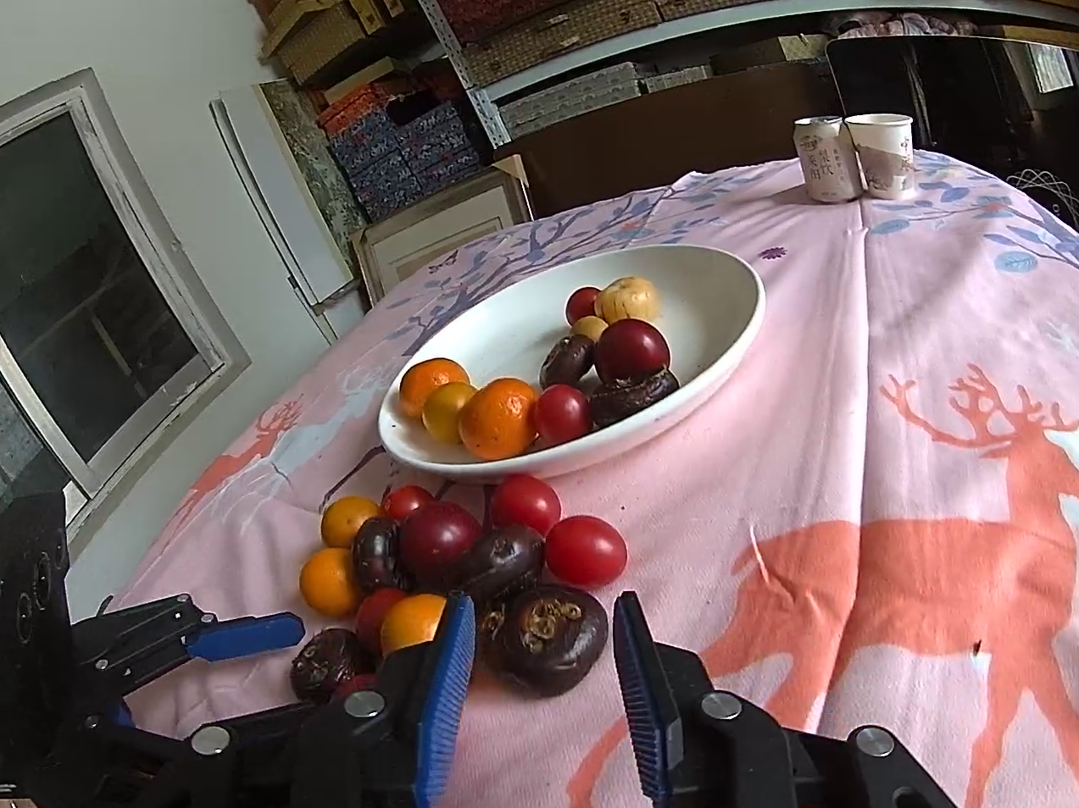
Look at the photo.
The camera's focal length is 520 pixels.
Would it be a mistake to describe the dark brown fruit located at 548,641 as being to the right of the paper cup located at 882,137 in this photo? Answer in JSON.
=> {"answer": "yes"}
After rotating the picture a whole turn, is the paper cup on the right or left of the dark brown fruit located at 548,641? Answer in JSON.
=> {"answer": "right"}
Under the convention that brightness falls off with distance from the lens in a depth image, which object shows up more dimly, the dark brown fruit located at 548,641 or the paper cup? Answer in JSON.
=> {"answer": "the paper cup"}
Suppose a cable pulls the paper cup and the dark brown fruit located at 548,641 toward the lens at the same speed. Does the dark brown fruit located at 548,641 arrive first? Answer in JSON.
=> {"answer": "yes"}
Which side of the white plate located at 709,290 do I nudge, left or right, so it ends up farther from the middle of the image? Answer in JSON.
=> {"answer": "left"}
